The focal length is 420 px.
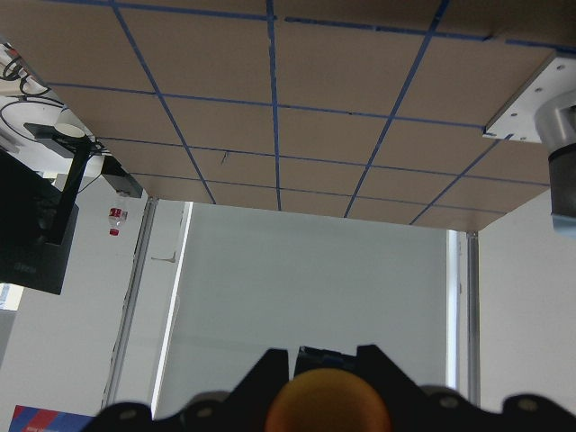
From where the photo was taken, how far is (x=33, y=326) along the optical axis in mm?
2402

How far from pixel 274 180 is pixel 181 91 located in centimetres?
47.2

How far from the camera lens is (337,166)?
1.11 m

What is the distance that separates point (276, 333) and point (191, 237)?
0.78m

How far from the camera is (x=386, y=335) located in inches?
91.97

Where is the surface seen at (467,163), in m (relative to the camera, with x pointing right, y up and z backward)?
(0.433, 0.128, -1.020)

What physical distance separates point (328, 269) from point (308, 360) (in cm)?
234.0

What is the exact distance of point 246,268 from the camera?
8.147 feet

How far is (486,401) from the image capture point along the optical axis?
215.3 centimetres

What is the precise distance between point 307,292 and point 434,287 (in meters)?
0.72

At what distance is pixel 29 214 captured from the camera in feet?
3.94

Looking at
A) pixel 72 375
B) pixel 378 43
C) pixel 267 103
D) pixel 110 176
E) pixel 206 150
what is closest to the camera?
pixel 378 43

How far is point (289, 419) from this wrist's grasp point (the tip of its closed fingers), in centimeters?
5.6

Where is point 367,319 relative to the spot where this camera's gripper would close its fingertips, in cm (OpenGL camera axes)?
(42.7, -52.9, -220.2)

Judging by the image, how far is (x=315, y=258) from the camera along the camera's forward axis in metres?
2.48

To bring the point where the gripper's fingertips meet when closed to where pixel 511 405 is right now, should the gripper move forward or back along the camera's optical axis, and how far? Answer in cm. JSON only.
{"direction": "back", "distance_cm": 5.8}

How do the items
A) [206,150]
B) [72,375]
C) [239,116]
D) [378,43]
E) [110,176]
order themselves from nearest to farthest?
[378,43] → [239,116] → [206,150] → [110,176] → [72,375]

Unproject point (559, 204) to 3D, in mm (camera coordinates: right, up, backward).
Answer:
(440, 18, -681)

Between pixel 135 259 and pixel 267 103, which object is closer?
pixel 267 103

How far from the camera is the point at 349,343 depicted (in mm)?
2335

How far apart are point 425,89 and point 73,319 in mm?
2371

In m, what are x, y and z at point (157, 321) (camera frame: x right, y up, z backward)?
(-0.767, -0.615, -2.433)

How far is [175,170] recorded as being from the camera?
4.141 ft

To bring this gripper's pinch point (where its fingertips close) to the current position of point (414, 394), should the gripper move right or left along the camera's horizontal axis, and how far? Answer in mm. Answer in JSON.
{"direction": "right", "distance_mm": 22}

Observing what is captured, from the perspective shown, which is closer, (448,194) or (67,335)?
(448,194)

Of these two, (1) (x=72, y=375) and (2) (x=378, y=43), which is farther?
(1) (x=72, y=375)

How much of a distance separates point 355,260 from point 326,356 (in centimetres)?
235.5
